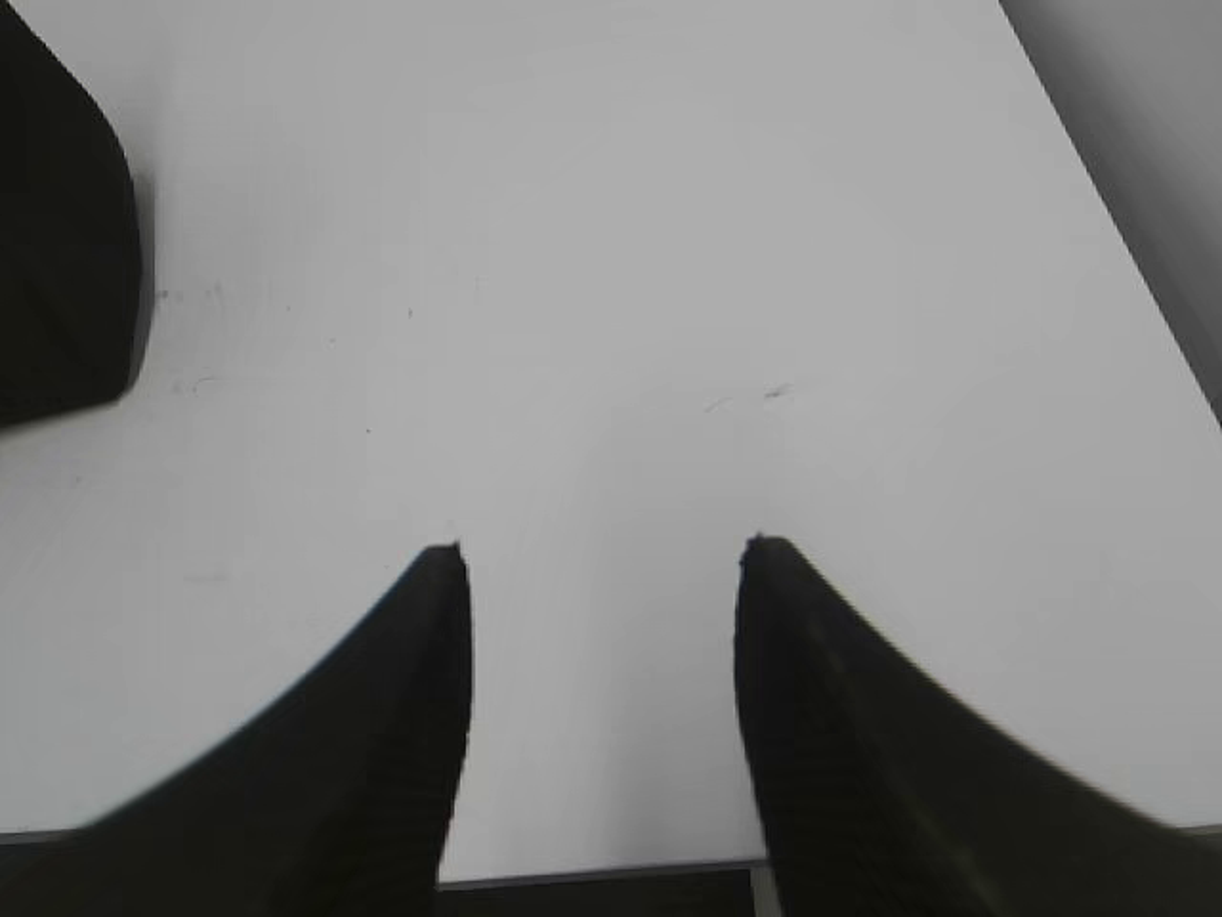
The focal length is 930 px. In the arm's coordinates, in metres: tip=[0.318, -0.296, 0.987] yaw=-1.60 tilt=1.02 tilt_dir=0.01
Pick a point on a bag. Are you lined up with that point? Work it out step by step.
Bag: pixel (58, 249)
Spot straight below the gripper: (633, 877)
Gap right in the image ≈ -0.213 m
Gap up in the image ≈ 0.214 m
Image right, in the arm's axes = (cos(yaw), sin(yaw)) = (cos(-1.60), sin(-1.60)) = (-0.029, -1.000)
Image up, in the arm's axes = (-sin(yaw), cos(yaw)) = (1.000, -0.029)
Move = gap right × image right + gap up × image up = -0.213 × (-0.029, -1.000) + 0.214 × (1.000, -0.029) = (0.220, 0.207) m
Target = tip + move = (0.318, -0.296) + (0.220, 0.207) = (0.538, -0.089) m
Length of the move = √(0.220² + 0.207²) = 0.302 m
Lined up (within 0.02 m)? 0.302 ≥ 0.02, so no
